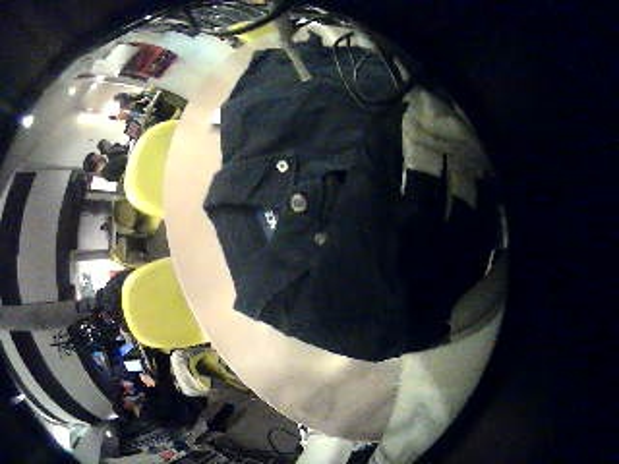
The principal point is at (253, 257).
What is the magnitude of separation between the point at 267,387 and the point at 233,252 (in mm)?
163

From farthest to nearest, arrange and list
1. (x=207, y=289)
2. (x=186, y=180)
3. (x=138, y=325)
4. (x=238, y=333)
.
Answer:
(x=138, y=325) > (x=186, y=180) > (x=207, y=289) > (x=238, y=333)

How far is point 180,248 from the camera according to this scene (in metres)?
0.227

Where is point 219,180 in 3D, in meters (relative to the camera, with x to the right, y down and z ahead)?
(-0.032, -0.075, 0.130)

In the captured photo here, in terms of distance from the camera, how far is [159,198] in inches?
15.41

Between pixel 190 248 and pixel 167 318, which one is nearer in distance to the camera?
pixel 190 248

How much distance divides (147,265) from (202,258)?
22.66 inches

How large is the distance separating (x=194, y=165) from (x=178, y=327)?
28.83 inches

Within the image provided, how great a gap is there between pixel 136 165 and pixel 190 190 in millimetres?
390

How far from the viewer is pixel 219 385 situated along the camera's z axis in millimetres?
1043

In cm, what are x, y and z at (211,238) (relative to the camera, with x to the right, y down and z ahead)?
(-5.0, -2.3, 17.7)

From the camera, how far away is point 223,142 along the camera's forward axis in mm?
133

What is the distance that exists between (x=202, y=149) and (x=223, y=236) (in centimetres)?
16.7

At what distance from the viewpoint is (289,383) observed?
11.7 cm

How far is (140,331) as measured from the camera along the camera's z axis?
1.710 feet

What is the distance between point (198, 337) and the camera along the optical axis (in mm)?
679

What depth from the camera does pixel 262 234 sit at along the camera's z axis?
118mm

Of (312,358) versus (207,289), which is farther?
(207,289)

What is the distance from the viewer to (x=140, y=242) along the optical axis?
2727 millimetres

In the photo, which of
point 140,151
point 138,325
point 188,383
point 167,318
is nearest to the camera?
point 140,151

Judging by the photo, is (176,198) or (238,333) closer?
(238,333)

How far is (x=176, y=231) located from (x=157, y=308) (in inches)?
23.14

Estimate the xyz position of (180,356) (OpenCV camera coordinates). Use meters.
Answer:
(-0.603, 0.844, 0.996)
